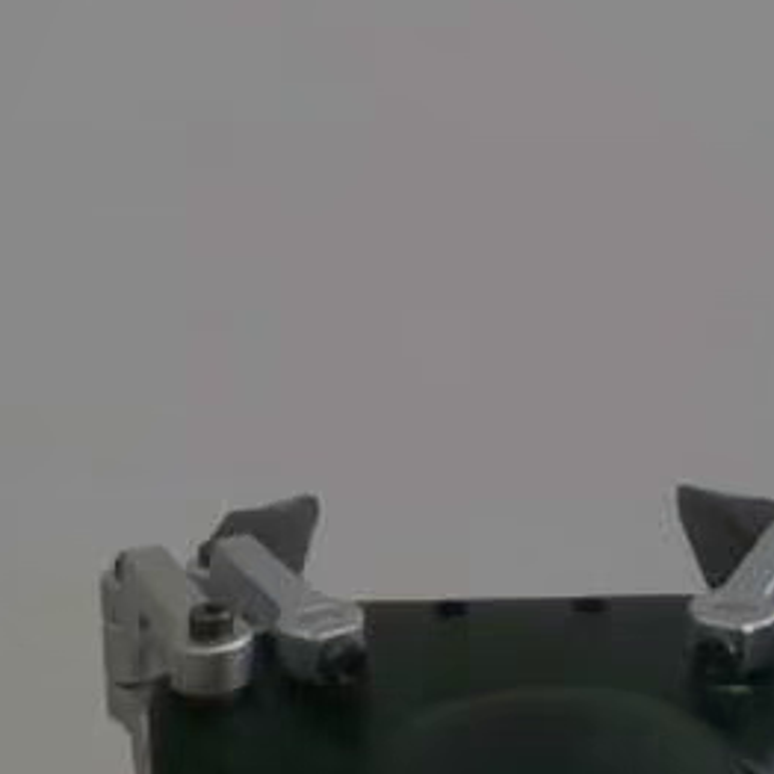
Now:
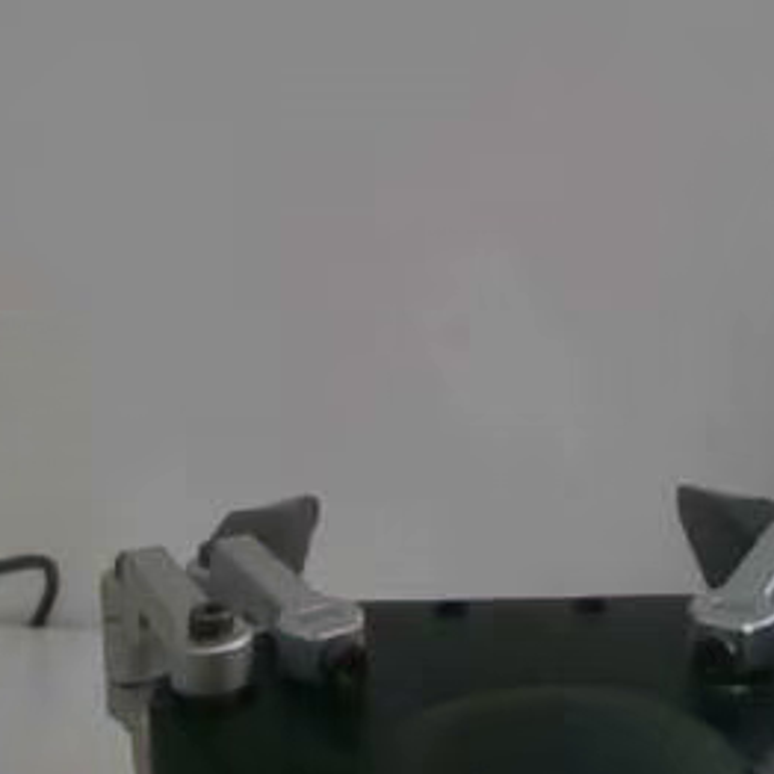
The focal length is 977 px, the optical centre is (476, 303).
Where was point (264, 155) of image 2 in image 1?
[291, 395]
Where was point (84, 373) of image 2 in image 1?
[94, 627]
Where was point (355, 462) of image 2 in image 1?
hidden
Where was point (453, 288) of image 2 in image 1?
[488, 538]
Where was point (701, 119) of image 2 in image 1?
[760, 353]
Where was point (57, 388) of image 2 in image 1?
[66, 643]
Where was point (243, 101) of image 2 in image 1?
[271, 340]
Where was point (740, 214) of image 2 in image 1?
out of view
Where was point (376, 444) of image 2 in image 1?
hidden
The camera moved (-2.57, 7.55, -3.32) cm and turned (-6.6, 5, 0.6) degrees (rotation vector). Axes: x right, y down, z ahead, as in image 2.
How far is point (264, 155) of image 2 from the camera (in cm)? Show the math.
Same point in image 1: (291, 395)
Lens distortion: small
With the camera's turn undone = (291, 395) rotated by (6.6, -5, -0.6) degrees = (202, 285)
Parallax in y = 285 - 155 = 130 px
Pixels from centre = 285 - 303 = -18 px
Depth = (focal length × move down - pixels from centre × move ahead) / parallax = (977 × 7.55 - (-18) × (-3.32)) / 130 = (7376.35 - 59.76) / 130 = 7316.59 / 130 = 56.3 cm
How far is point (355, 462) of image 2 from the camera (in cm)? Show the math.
Same point in image 1: hidden, so can't triangulate
Depth ≈ 56.4 cm
